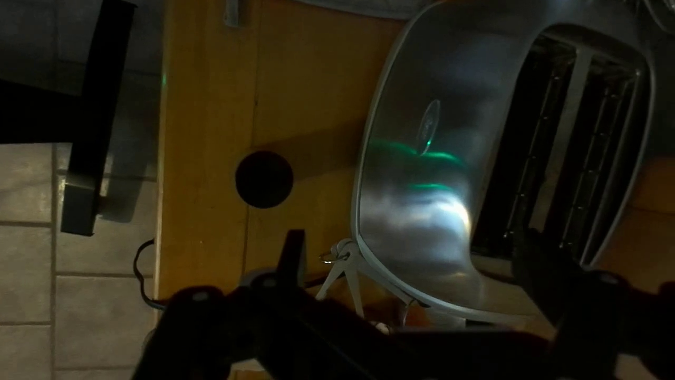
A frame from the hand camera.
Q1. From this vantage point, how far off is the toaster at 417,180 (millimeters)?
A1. Approx. 280 mm.

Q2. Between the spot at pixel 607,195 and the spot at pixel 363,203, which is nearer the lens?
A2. The spot at pixel 607,195.

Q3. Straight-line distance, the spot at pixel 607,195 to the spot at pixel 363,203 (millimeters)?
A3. Approx. 185 mm.

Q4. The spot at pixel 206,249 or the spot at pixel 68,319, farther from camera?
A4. The spot at pixel 68,319.

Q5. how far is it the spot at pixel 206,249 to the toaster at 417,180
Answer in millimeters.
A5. Approx. 225 mm.

